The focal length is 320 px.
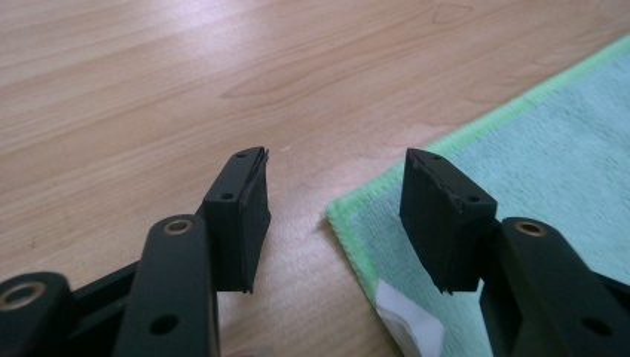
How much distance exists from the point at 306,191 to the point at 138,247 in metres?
0.062

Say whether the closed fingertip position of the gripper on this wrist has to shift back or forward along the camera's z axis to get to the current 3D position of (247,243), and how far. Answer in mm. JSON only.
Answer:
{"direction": "back", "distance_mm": 29}

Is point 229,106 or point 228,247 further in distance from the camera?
point 229,106

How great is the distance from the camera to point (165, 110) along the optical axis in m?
0.136

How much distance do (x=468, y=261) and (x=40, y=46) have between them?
0.192 metres

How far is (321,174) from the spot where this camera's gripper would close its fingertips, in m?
0.021

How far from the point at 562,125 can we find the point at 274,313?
0.516 ft

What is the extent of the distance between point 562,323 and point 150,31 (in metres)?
0.184

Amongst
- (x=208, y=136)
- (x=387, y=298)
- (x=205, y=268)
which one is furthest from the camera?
(x=208, y=136)

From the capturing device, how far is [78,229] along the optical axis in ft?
0.360

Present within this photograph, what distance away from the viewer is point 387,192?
122 millimetres

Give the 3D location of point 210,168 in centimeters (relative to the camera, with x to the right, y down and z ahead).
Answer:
(-4.1, -0.4, 12.5)

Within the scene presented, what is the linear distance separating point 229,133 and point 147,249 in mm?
77

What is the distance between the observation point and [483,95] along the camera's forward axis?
0.158m

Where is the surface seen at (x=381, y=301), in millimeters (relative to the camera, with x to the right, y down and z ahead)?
(22, 41, 107)

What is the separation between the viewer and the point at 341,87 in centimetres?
15.1

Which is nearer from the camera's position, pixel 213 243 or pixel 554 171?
pixel 213 243

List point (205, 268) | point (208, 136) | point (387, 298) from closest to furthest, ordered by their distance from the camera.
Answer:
point (205, 268), point (387, 298), point (208, 136)

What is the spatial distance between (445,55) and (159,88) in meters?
0.141

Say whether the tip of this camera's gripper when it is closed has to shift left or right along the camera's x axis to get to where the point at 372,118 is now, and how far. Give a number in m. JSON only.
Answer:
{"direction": "right", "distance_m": 0.021}

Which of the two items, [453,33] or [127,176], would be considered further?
[453,33]

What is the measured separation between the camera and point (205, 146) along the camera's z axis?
130 mm

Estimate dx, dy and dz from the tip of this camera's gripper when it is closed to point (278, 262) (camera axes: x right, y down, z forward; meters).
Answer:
(-0.017, 0.034, 0.004)

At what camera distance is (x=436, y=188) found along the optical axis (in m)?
0.080

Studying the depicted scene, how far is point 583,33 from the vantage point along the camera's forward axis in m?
0.190

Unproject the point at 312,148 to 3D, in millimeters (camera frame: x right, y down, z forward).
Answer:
(-1, -13, 134)

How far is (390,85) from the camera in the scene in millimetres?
155
